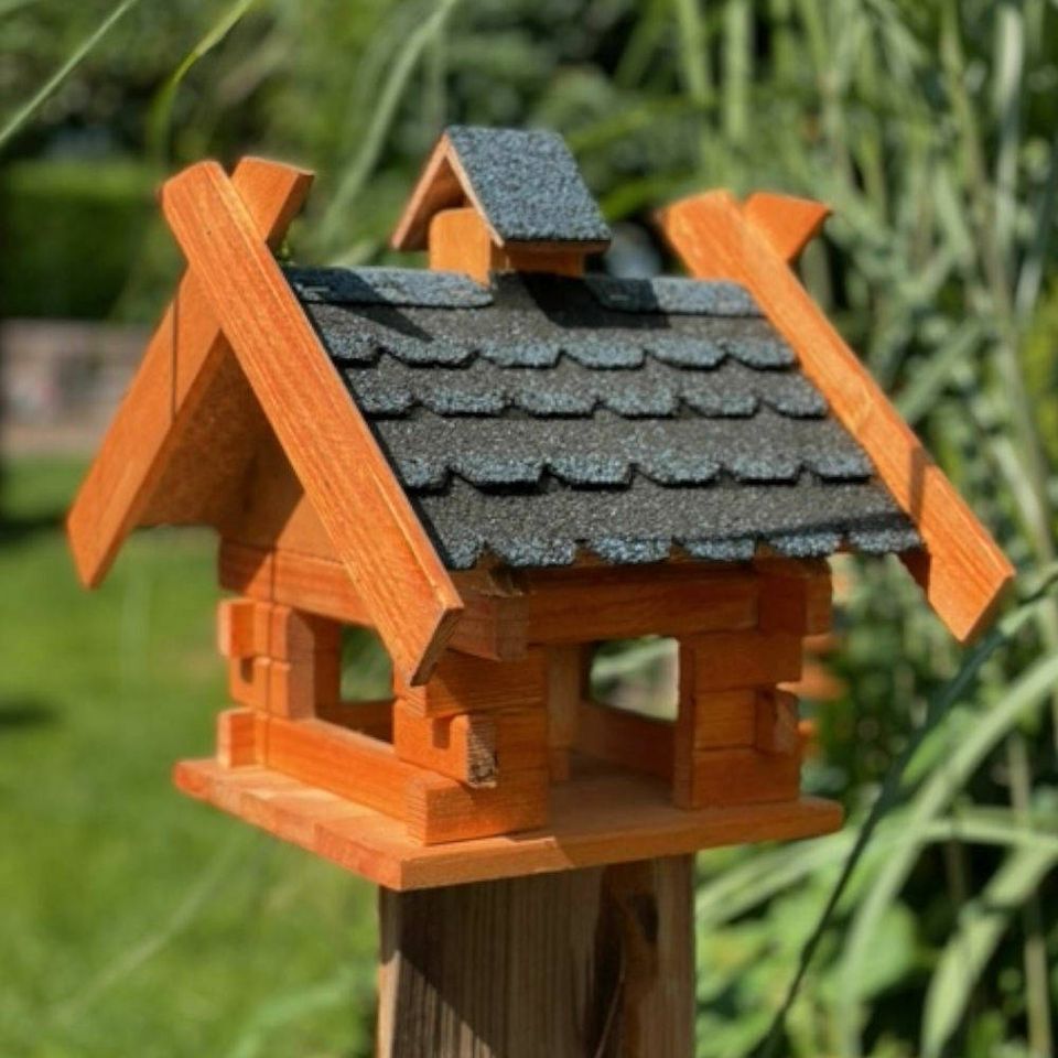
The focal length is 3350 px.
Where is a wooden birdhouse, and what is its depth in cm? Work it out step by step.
Position in the image: (513, 511)
Edge pixels: (116, 419), (982, 624)
Apparent size = sqrt((982 - 116)^2 + (624 - 419)^2) = 890 px
Real size ≈ 39.0 cm
Distance from the camera = focal length * real size / apparent size = 3350 * 39.0 / 890 = 146.8 cm
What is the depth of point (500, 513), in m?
1.348
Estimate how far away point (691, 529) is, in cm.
139.2
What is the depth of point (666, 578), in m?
1.460
